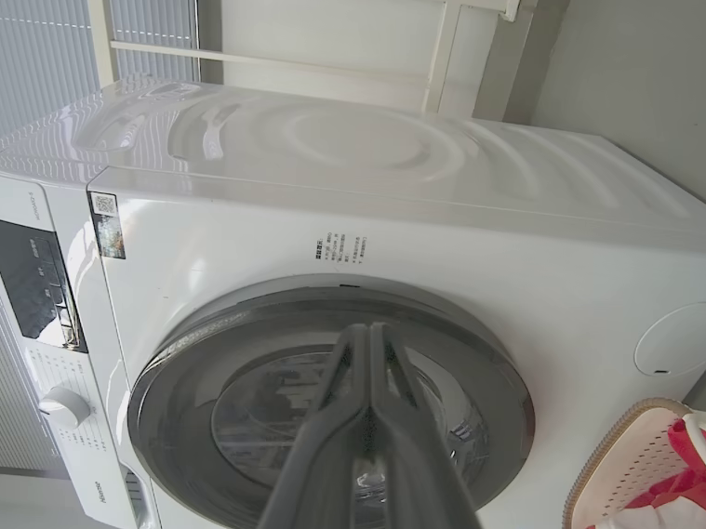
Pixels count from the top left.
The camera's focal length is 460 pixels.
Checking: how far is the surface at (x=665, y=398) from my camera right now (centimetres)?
49.8 centimetres

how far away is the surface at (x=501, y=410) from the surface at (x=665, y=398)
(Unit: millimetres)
199 millimetres

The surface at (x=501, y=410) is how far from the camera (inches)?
18.5 inches

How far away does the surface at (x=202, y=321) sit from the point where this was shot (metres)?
0.424 metres

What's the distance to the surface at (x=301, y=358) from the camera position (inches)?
18.6 inches

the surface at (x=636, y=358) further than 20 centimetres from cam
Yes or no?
Yes

